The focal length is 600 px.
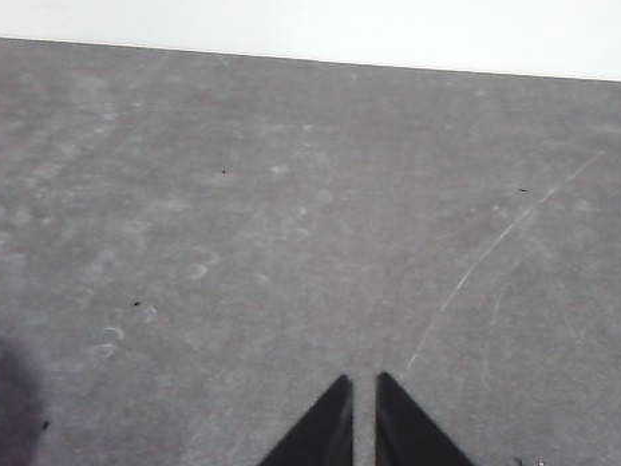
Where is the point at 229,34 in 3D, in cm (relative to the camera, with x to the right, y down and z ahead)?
(-9.0, -22.3, 69.5)

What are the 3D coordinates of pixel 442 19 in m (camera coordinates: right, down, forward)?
(0.146, -0.236, 0.666)

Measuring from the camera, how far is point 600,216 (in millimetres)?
423

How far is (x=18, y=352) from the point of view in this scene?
0.968 ft

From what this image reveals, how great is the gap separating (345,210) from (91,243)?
162 mm

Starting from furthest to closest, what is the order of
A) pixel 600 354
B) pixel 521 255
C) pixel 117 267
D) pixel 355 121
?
pixel 355 121 > pixel 521 255 > pixel 117 267 > pixel 600 354

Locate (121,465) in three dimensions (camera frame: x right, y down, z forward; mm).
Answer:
(-74, 92, 243)

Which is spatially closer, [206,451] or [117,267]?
[206,451]

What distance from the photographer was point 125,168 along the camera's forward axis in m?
0.458

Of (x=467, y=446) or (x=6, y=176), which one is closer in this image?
(x=467, y=446)

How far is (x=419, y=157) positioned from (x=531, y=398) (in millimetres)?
262

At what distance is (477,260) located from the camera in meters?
0.371

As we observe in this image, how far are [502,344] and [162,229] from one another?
21.7cm

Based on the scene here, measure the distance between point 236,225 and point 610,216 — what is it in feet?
0.877

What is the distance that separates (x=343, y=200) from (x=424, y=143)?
12.9 centimetres

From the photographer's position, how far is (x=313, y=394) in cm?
27.5

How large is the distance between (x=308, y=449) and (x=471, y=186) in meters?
0.391

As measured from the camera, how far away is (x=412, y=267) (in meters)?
0.362

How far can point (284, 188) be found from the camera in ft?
1.449

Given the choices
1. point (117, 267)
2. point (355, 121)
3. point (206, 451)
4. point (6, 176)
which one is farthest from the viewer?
point (355, 121)

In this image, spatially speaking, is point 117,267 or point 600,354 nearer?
point 600,354

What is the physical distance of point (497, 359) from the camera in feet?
0.971

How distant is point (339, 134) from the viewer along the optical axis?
20.87 inches
